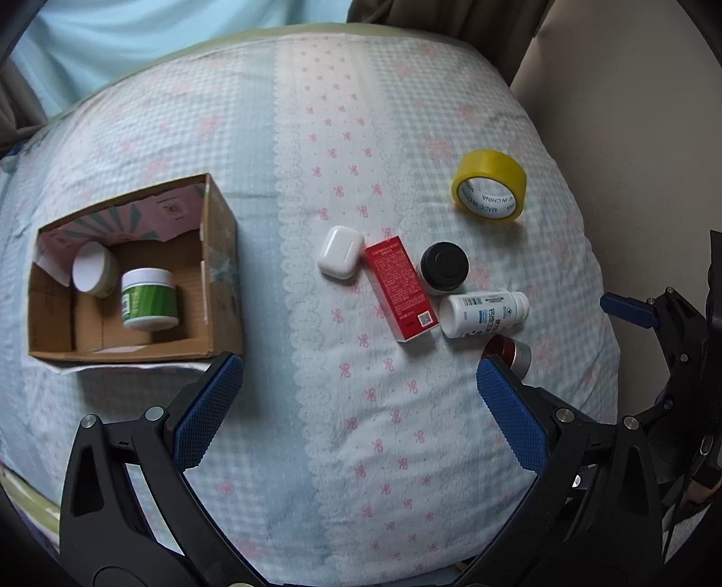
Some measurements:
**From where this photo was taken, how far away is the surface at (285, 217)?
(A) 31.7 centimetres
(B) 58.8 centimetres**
A

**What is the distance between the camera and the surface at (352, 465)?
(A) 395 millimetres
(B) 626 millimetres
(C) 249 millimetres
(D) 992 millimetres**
C

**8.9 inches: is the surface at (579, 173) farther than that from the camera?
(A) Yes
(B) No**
A

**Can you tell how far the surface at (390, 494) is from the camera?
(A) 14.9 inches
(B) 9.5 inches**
B

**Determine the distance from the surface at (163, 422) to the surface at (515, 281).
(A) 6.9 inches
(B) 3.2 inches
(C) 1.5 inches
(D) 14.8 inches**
D

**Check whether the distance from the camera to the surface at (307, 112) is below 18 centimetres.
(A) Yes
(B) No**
B

